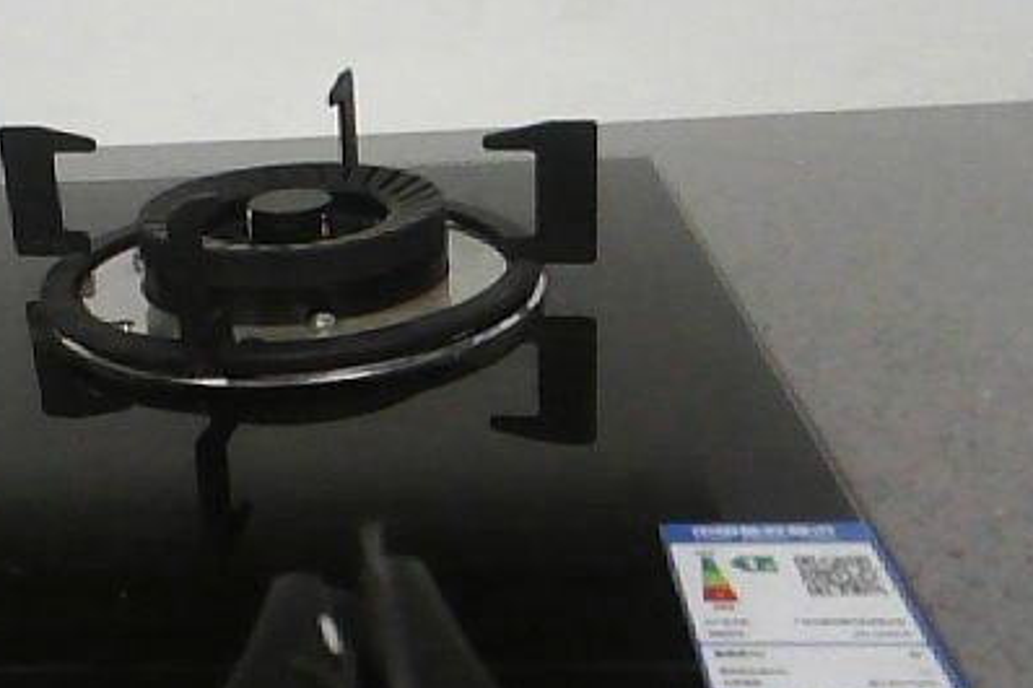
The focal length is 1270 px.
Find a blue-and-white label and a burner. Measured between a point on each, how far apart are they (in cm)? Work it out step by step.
Blue-and-white label: pixel (808, 626), depth: about 25.6 cm
Burner: pixel (312, 271), depth: about 40.5 cm
Offset in the image plane: about 12.6 cm
Depth offset = 40.5 - 25.6 = 14.9 cm
Total distance = sqrt(offset in the image plane^2 + depth offset^2) = sqrt(12.6^2 + 14.9^2) = 19.5 cm
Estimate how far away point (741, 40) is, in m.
0.69
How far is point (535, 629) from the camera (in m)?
0.26
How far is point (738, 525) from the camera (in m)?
0.29
